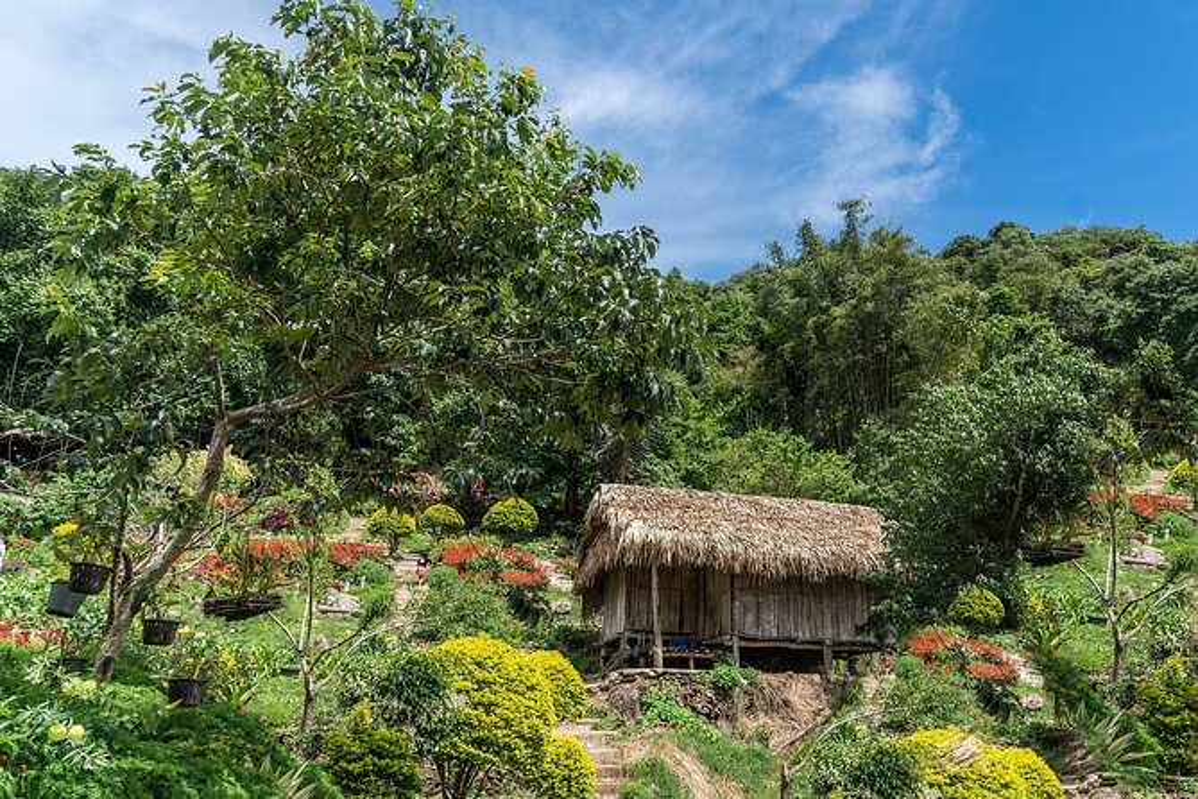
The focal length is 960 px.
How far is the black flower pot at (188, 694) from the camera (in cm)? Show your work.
Edge pixels: (166, 692), (204, 692)
Physical span ~ 25.9 cm
Span in pixels = 204 - 166 = 38 px
Distance from the camera = focal length * physical span / span in pixels = 960 * 25.9 / 38 = 654.3 cm
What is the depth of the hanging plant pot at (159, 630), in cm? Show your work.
Edge pixels: (142, 625), (180, 625)
Physical span ~ 24.8 cm
Span in pixels = 180 - 142 = 38 px
Distance from the camera = focal length * physical span / span in pixels = 960 * 24.8 / 38 = 626.5 cm
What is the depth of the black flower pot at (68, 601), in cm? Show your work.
Edge pixels: (50, 585), (82, 605)
Physical span ~ 21.2 cm
Span in pixels = sqrt((82 - 50)**2 + (605 - 585)**2) = 38 px
Distance from the camera = focal length * physical span / span in pixels = 960 * 21.2 / 38 = 535.6 cm
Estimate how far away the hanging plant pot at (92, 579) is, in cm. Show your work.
Edge pixels: (68, 579), (108, 579)
Physical span ~ 21.9 cm
Span in pixels = 108 - 68 = 40 px
Distance from the camera = focal length * physical span / span in pixels = 960 * 21.9 / 40 = 525.6 cm
